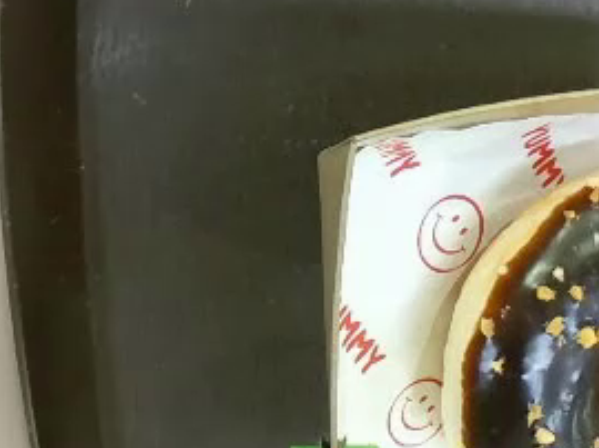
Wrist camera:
The surface at (23, 344) is at a depth of 25.6 centimeters.
From where the picture was taken, the surface at (36, 258) is about 25.5 centimeters away.
Seen from the camera, the surface at (282, 45) lies at a depth of 24.8 centimeters.
The vector from the surface at (23, 344) to the surface at (36, 258) has a length of 2.9 centimeters.
Relative to the camera, the surface at (85, 220) sits at a depth of 26.6 centimeters.
The straight-line distance between the surface at (282, 45) and the surface at (3, 191) is 9.9 centimeters.
